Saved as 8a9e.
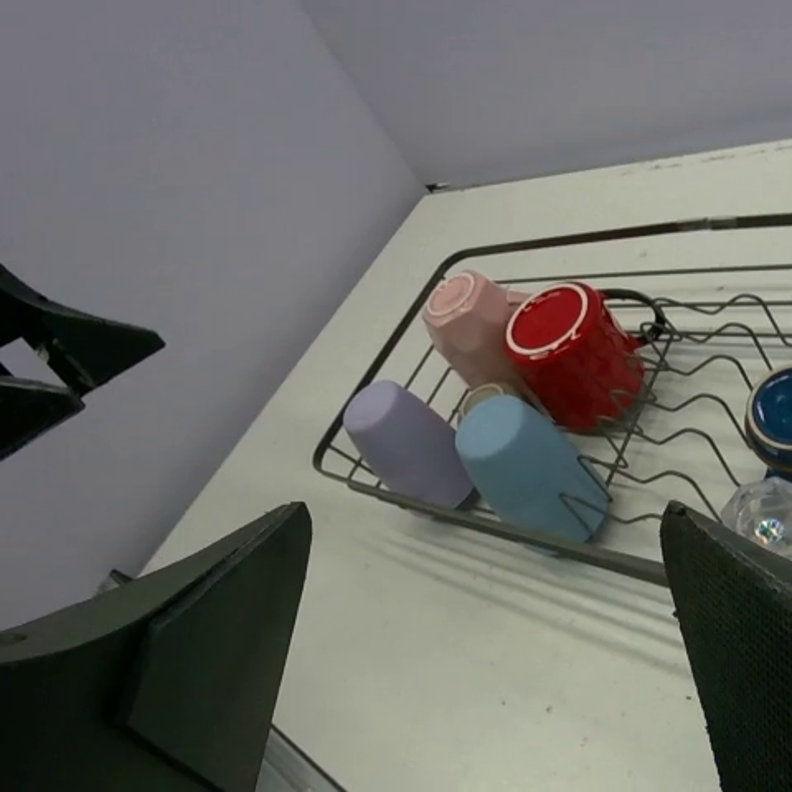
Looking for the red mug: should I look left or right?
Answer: right
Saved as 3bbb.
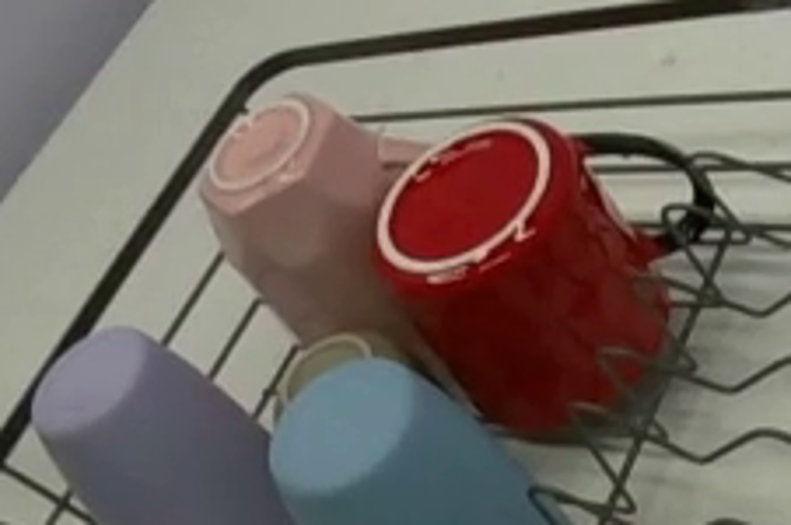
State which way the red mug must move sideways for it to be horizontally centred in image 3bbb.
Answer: left
